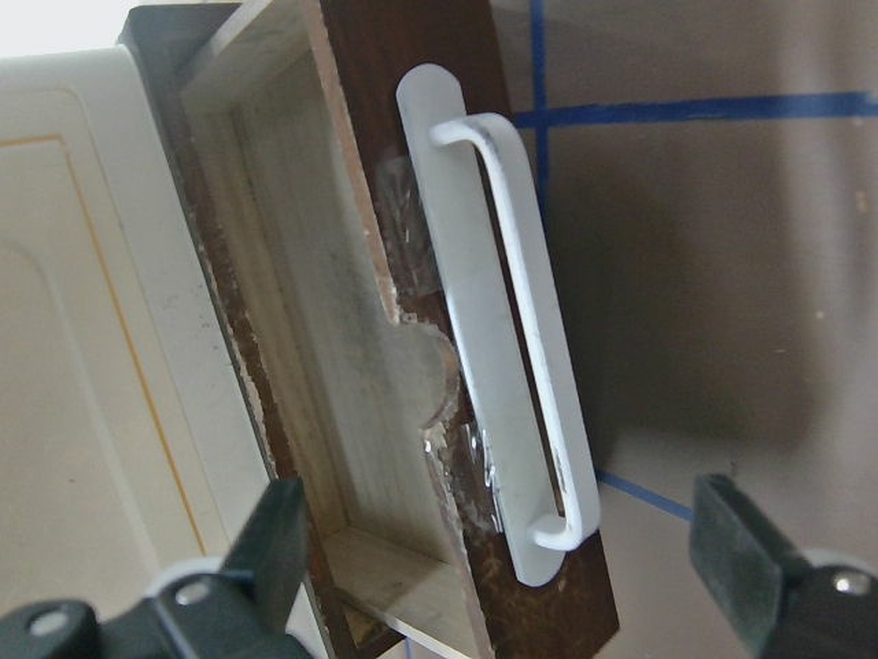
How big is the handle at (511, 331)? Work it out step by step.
True span ≈ 17.8 cm
Opposite edges: (448, 71), (564, 550)
Span in pixels = √((564 - 448)² + (550 - 71)²) = 493 px
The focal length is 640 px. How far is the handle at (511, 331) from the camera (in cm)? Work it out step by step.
Distance from the camera = focal length × true span / span in pixels = 640 × 17.8 / 493 = 23.1 cm
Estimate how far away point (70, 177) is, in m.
0.267
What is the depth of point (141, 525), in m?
0.280
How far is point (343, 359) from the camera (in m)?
0.386
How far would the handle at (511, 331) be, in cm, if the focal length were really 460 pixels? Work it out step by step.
Distance from the camera = focal length × true span / span in pixels = 460 × 17.8 / 493 = 16.6 cm
